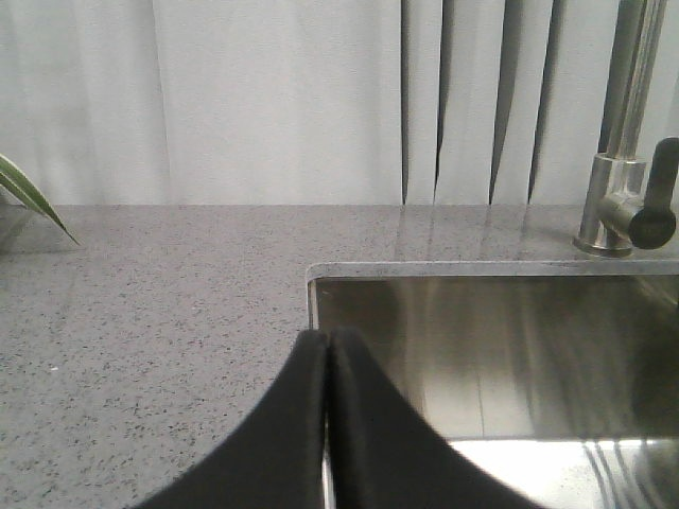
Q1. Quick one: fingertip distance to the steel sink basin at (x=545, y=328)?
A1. 405 mm

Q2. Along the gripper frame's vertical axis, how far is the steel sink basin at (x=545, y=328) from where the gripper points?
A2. down by 182 mm

